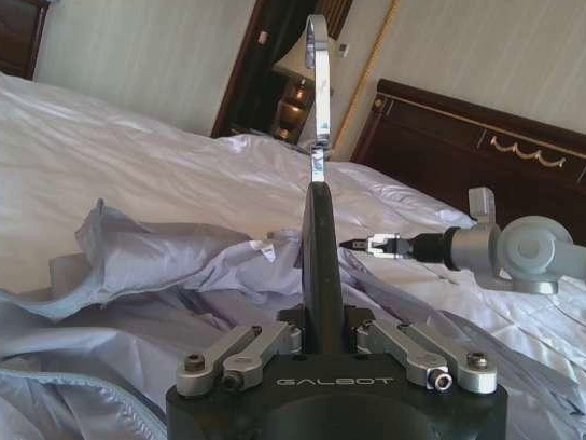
The scene depth at the point at (462, 205) is 7.0 feet.
The distance between the camera and the point at (372, 26) comes out to 9.1 feet.
In this image, the depth of the point at (46, 228) is roughly 1.7 feet.
distance from the point at (360, 145) to the point at (576, 110) is roughly 3.8 feet
